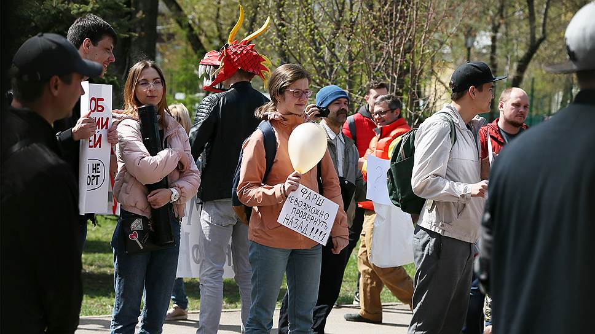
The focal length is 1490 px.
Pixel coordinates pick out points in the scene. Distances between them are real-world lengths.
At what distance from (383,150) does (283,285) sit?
14.8 feet

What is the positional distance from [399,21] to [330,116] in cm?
843

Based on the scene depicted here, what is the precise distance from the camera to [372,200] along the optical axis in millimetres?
14062

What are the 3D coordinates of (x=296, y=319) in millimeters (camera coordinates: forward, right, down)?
(10008, -6, 1025)

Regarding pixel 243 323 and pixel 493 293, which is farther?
pixel 243 323

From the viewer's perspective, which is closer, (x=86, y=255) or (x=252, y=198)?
(x=252, y=198)

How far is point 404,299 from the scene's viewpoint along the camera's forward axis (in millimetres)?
15070

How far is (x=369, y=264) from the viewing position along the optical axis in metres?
15.4

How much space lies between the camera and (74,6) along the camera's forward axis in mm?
17297

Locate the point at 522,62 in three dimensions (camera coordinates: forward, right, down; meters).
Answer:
(50.66, 7.63, -3.56)

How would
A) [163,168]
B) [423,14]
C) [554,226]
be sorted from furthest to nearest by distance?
[423,14] > [163,168] > [554,226]

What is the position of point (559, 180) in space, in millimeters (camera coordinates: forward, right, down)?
(5199, 912, 46)

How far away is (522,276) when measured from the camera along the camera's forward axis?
5.38 meters

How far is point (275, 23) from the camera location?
2461cm

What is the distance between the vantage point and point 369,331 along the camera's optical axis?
47.1ft

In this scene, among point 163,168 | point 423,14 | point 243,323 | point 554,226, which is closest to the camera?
point 554,226

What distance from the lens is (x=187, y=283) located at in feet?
63.6

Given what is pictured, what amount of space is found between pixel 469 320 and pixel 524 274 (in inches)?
284

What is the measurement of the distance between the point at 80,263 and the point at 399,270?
9.26m

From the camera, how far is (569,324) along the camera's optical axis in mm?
5215

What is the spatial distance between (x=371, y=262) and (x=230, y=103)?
3287 millimetres

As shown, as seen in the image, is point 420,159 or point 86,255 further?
point 86,255

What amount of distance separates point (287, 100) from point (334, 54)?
13.1 metres
